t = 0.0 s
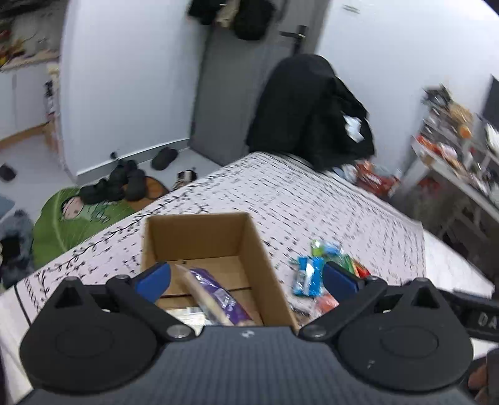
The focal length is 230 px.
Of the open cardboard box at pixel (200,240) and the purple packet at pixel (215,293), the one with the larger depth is the open cardboard box.
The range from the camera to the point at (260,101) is 84 centimetres.
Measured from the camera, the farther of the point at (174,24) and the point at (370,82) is the point at (174,24).
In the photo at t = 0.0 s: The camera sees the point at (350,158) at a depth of 82 centimetres.
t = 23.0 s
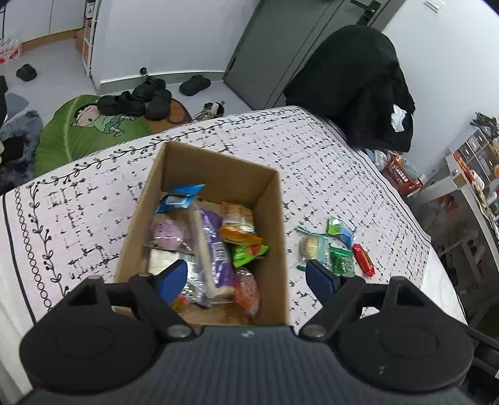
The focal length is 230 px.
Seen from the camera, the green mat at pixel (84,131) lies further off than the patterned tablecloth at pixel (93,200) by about 55 centimetres.
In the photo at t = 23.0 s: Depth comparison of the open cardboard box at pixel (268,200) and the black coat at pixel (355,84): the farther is the black coat.
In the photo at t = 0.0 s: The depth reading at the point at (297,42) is 100 centimetres.
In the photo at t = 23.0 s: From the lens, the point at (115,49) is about 85 centimetres away.
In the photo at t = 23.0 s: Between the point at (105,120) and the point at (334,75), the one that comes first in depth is the point at (334,75).
